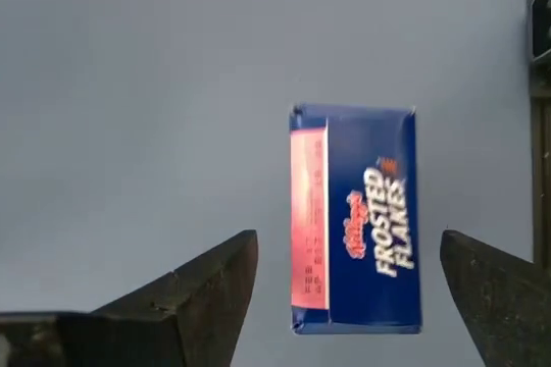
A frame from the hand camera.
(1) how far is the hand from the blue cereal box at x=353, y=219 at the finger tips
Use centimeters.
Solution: 1.5 centimeters
